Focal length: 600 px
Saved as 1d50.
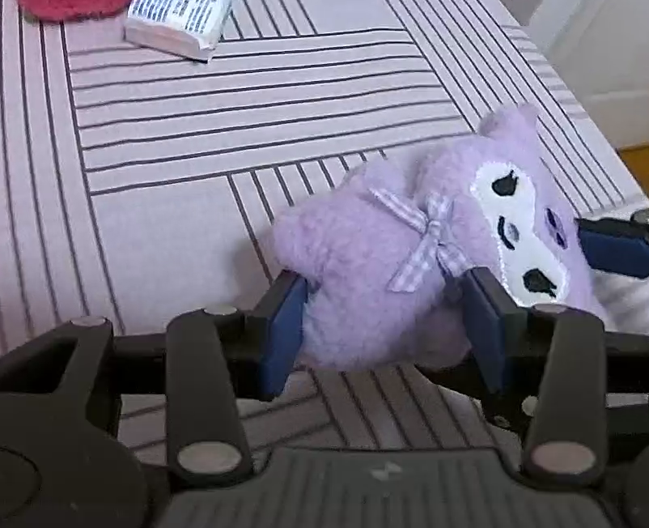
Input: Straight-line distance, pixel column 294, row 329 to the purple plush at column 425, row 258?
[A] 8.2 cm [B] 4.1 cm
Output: [B]
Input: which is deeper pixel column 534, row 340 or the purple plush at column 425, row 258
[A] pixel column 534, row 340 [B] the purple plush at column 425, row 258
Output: [B]
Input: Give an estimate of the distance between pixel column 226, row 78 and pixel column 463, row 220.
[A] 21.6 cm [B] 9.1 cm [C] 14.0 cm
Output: [C]
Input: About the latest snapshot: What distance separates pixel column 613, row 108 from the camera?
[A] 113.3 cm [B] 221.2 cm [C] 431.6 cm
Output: [A]
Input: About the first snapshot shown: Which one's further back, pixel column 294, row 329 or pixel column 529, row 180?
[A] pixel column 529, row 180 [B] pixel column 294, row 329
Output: [A]
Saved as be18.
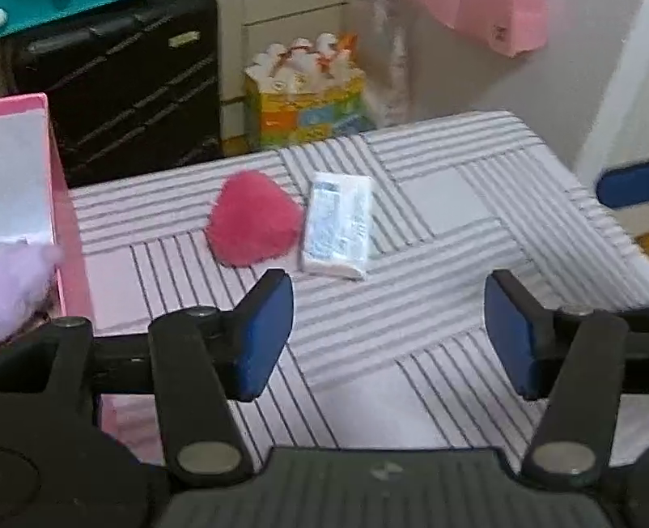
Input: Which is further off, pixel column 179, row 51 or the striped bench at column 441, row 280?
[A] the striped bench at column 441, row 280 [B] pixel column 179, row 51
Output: [B]
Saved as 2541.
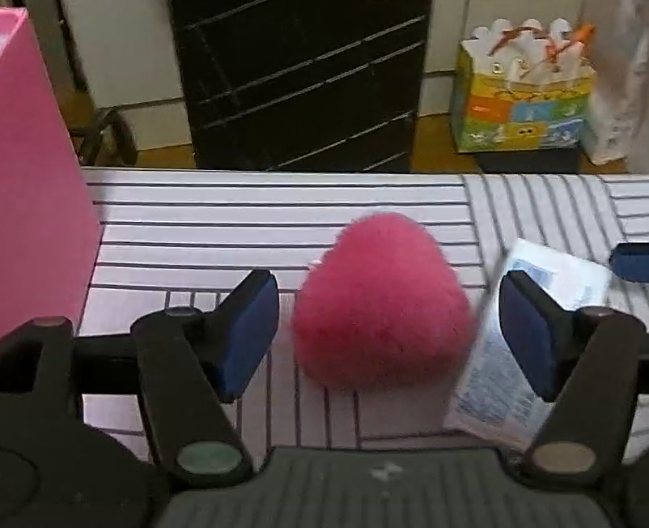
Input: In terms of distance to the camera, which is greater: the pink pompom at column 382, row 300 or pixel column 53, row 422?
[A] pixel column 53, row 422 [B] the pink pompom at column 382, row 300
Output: [B]
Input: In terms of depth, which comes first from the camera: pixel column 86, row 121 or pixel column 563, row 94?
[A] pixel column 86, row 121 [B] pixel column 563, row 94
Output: [B]
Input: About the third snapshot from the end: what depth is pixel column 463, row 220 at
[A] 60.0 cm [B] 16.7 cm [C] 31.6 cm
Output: [B]
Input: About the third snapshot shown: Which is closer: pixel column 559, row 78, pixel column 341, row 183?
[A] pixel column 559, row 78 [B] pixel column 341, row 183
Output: [B]
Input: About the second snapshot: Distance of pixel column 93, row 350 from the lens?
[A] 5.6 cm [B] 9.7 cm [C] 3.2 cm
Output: [B]
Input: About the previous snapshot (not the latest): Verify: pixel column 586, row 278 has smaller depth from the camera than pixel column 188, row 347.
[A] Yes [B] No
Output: [B]
